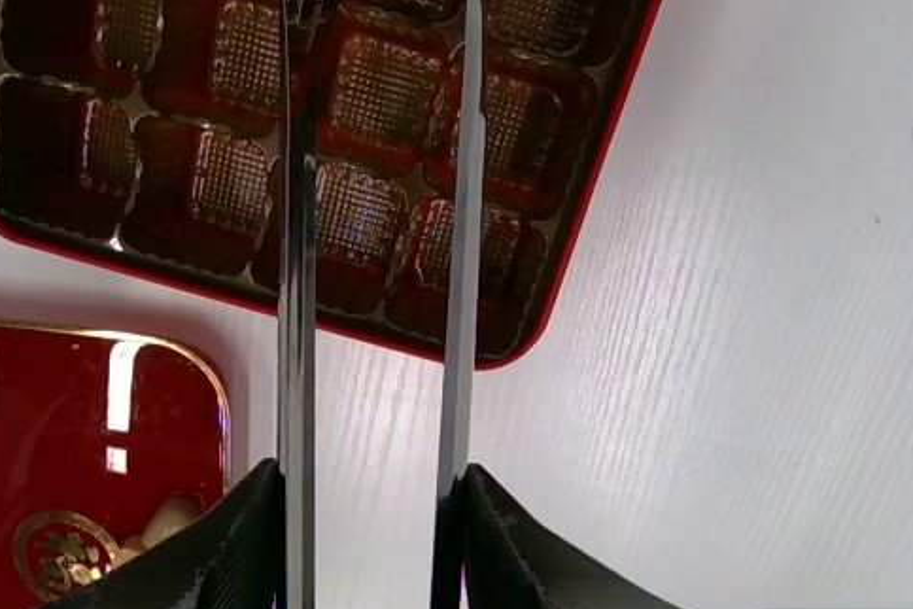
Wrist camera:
gripper lateral delta to the glossy red tray near 82,428 (centimeters): 12.5 to the left
gripper advance to level with the glossy red tray near 82,428 (centimeters): 10.4
